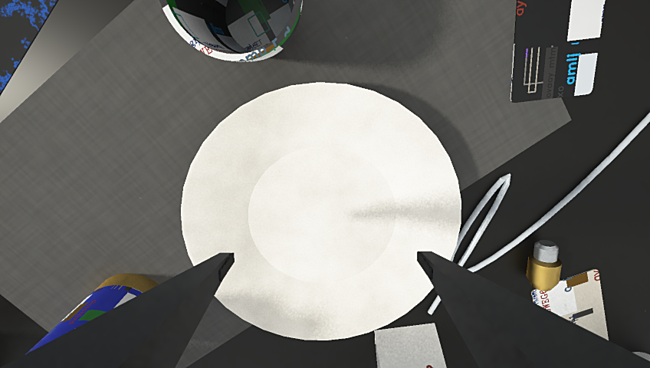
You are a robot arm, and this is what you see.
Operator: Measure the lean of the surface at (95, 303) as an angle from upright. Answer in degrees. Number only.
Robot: 0
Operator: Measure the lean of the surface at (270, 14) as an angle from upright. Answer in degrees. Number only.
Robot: 90
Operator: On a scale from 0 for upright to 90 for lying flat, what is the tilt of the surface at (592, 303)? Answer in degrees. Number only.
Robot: 90
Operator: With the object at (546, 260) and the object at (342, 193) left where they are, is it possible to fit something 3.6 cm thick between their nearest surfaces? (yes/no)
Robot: Yes
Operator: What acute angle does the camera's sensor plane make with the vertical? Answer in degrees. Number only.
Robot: 72
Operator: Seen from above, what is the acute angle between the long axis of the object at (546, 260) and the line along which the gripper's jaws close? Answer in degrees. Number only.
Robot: 85
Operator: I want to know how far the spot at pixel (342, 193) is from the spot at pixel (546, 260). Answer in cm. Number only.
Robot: 15.6
